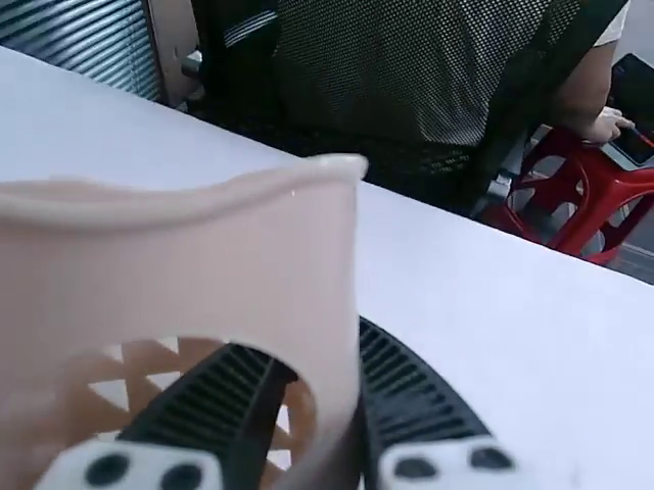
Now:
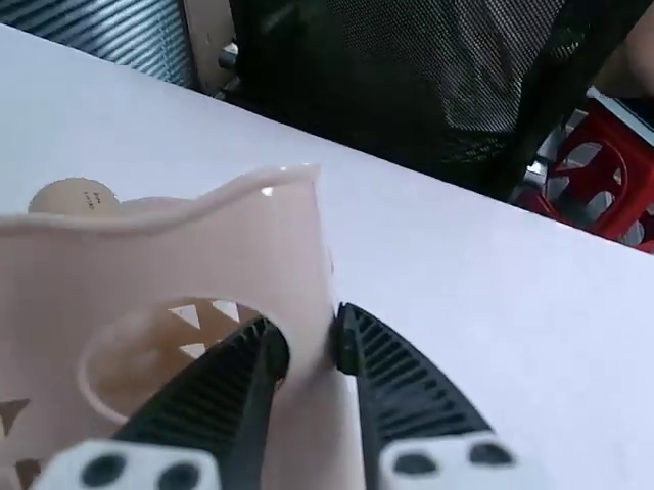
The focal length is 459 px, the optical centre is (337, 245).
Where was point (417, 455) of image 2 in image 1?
on the gripper
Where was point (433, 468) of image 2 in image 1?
on the gripper
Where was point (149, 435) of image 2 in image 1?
on the gripper
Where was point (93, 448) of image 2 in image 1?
on the gripper
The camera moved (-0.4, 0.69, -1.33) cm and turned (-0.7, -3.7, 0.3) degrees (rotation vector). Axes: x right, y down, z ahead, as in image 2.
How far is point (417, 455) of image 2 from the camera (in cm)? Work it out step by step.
Match in image 1: it moves with the camera, so can't triangulate
Depth ~ 7.6 cm
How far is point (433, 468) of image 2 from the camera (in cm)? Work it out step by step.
Match in image 1: it moves with the camera, so can't triangulate
Depth ~ 7.4 cm
